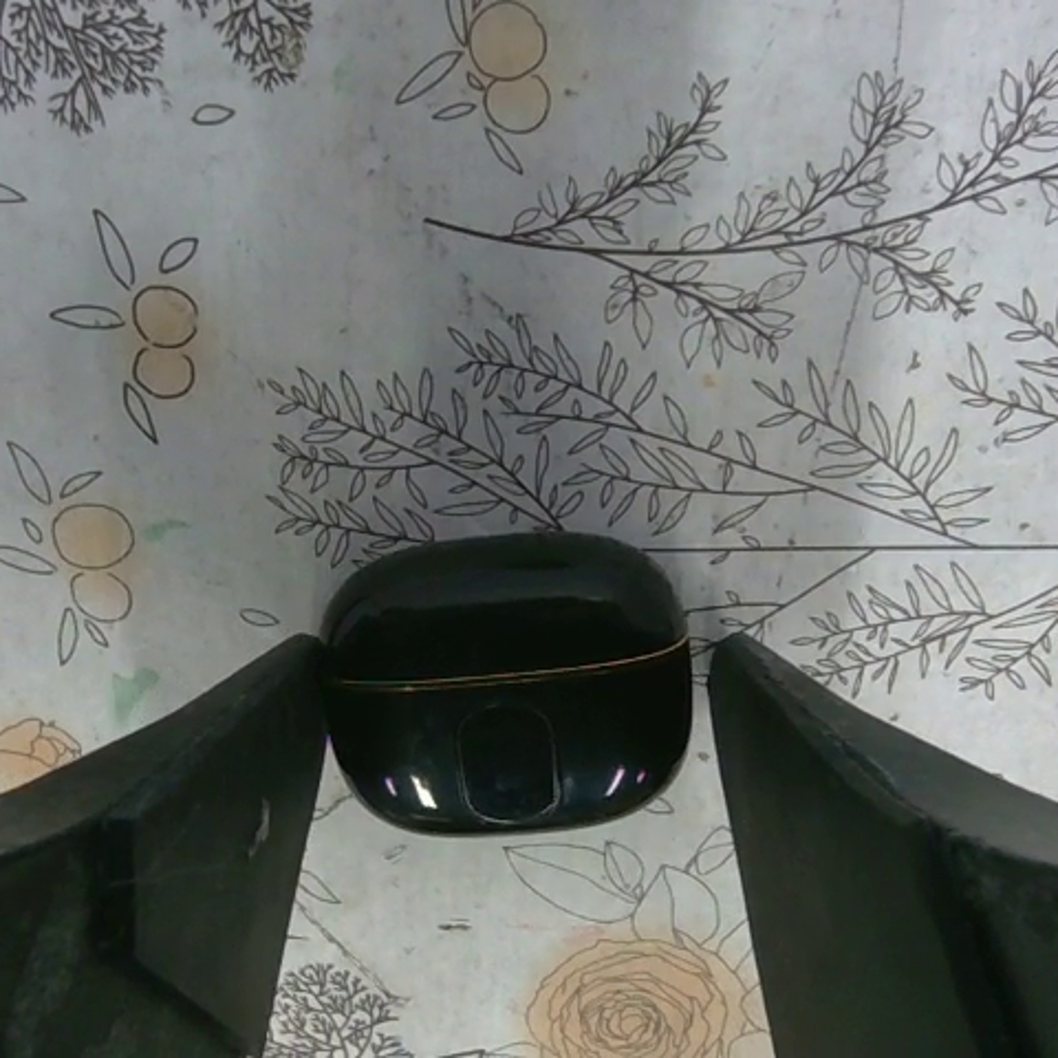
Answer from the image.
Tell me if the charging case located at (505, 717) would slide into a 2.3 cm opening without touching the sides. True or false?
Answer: False.
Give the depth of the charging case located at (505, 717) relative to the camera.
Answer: About 131 mm.
